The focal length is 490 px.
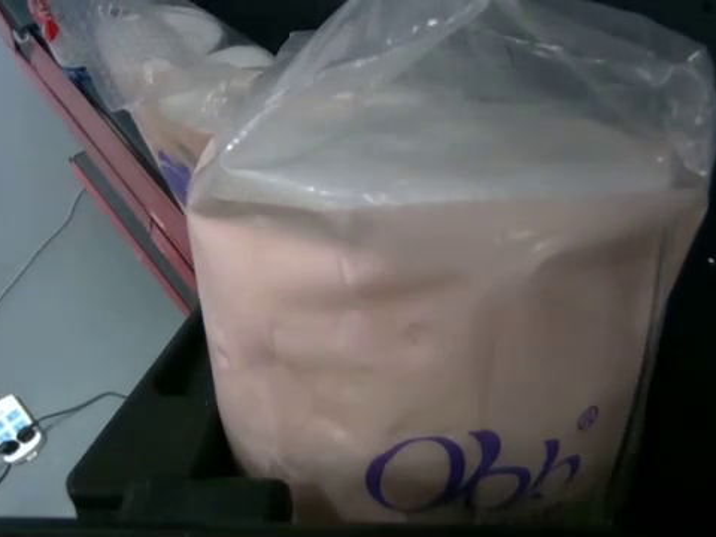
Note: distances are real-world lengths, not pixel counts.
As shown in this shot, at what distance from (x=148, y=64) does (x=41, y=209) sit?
1602mm

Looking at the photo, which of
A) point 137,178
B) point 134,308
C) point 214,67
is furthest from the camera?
point 134,308

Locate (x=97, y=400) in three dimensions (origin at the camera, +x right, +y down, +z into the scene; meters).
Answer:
(-0.678, 0.344, 1.304)

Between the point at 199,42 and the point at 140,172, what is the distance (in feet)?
0.919

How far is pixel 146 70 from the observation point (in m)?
0.289

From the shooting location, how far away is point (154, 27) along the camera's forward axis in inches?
12.18

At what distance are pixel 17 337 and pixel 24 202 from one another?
45.9 centimetres

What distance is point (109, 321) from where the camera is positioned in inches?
55.12

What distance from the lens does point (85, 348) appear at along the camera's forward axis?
137.2cm

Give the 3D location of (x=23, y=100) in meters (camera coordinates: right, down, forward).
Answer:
(-1.049, -0.526, 1.574)

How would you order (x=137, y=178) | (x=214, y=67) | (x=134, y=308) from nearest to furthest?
1. (x=214, y=67)
2. (x=137, y=178)
3. (x=134, y=308)

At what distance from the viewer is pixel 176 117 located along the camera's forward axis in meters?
0.270

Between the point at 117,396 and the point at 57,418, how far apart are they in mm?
155

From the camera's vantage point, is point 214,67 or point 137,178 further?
point 137,178

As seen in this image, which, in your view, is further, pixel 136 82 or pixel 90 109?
pixel 90 109

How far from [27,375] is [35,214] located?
548mm

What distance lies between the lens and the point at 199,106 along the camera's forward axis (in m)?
0.263

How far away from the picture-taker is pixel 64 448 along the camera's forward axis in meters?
1.257

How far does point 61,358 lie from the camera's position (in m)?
1.362

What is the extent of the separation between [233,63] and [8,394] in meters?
1.404

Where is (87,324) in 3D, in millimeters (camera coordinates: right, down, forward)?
(-757, 157, 1401)

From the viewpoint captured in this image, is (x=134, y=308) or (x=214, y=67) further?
(x=134, y=308)

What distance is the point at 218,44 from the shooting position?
1.056ft
